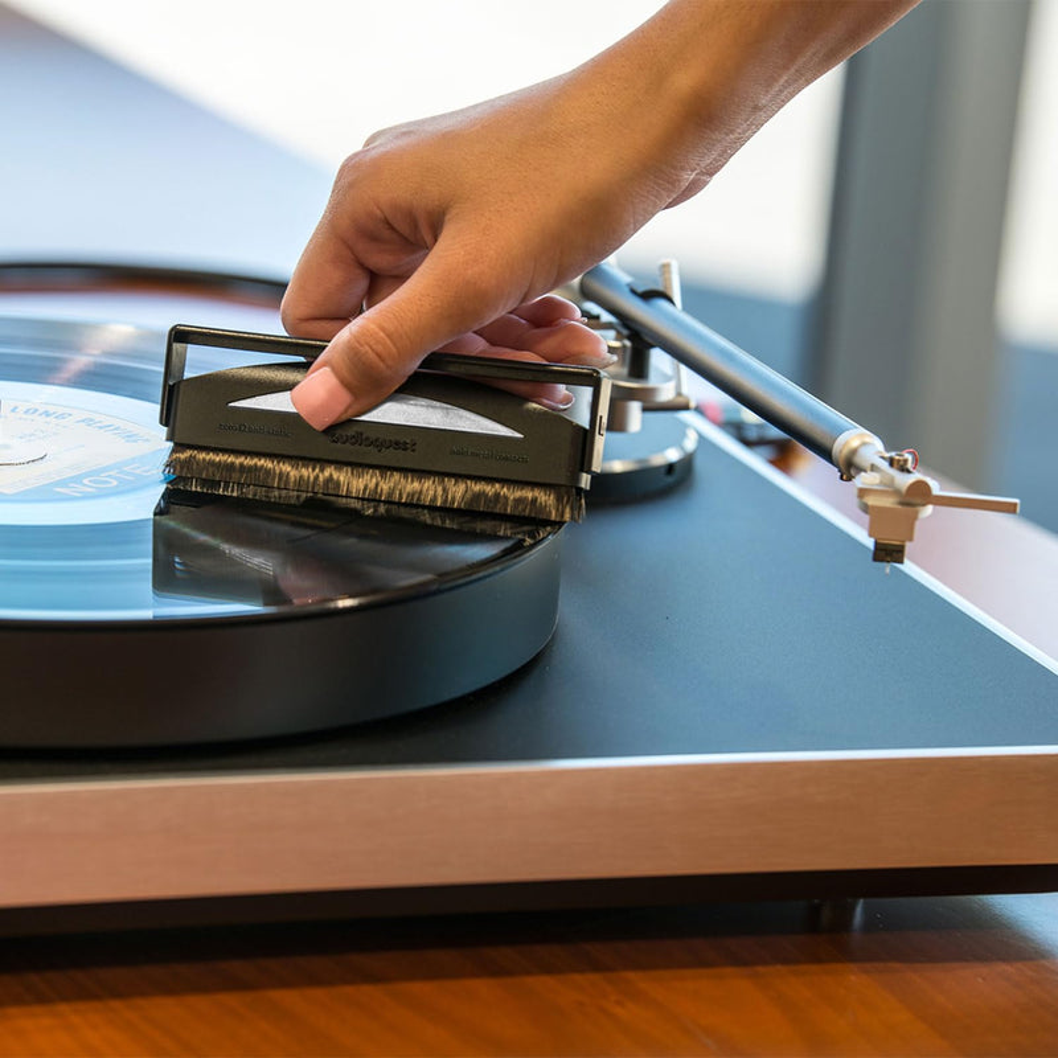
> What's the end-to-end length of the brush handle at (430, 364)?
[1] 1.13 m [2] 0.24 m [3] 0.11 m [4] 0.52 m
3
> Let me know the length of the carbon fiber bristle.
[1] 0.04 m [2] 0.06 m [3] 0.10 m [4] 0.03 m
3
> The record brush: how long?
[1] 0.11 m [2] 0.16 m
1
> How far back from the lens is the carbon fiber bristle?
[1] 1.01 m [2] 0.52 m
2
